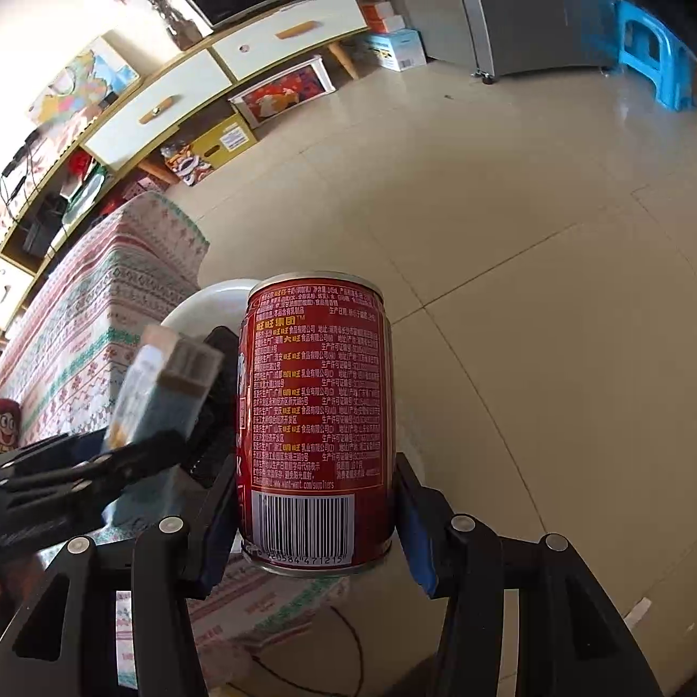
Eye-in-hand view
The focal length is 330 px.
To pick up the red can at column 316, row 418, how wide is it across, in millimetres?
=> 46 millimetres
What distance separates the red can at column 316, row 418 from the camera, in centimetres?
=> 8.5 centimetres
